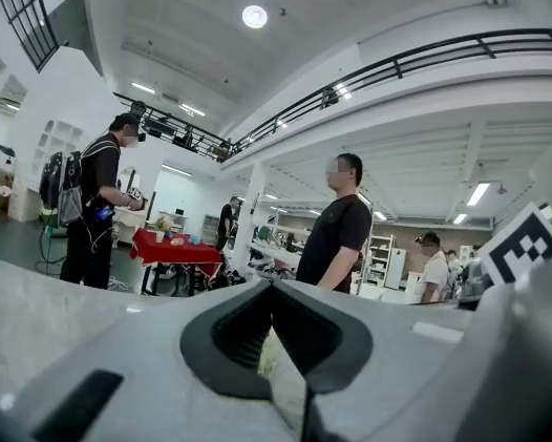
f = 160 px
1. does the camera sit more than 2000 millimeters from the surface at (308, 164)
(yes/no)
Yes
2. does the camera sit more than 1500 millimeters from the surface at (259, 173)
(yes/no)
Yes
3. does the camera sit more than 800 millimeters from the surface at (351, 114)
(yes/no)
Yes
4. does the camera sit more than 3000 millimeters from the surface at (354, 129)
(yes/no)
No
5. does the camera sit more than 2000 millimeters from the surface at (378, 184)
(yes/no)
Yes
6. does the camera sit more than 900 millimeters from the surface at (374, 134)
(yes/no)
Yes
